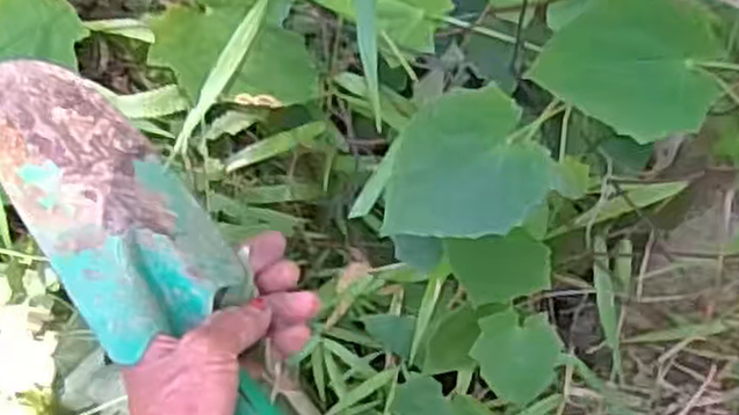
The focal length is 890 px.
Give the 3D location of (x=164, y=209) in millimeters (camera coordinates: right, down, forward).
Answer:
(-90, 1, 382)

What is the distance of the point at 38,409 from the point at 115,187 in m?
0.497

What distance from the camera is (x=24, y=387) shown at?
2.694ft

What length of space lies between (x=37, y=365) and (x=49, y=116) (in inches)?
20.39

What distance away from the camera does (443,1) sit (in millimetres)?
441

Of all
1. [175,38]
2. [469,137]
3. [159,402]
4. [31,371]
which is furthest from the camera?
[31,371]

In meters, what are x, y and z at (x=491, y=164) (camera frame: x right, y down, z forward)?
(0.053, -0.019, 0.397)

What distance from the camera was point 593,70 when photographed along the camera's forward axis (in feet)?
1.216

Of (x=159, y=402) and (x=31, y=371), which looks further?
(x=31, y=371)

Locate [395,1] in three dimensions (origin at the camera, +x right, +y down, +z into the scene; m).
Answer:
(0.012, -0.103, 0.453)

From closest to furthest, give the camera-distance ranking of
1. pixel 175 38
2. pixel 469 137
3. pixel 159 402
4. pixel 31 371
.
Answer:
pixel 159 402 < pixel 469 137 < pixel 175 38 < pixel 31 371

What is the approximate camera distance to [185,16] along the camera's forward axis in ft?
1.602

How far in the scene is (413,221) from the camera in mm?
406

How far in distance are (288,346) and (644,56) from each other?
0.641ft

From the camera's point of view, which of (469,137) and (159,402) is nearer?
(159,402)

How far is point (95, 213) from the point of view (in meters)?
0.366

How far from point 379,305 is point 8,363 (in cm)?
37.6

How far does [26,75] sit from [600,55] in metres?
0.242

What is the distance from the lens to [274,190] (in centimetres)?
67.9

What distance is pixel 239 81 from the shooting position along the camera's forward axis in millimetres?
514

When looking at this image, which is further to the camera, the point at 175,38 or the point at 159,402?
the point at 175,38

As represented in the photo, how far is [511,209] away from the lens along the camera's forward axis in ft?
1.298

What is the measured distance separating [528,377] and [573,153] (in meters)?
0.138
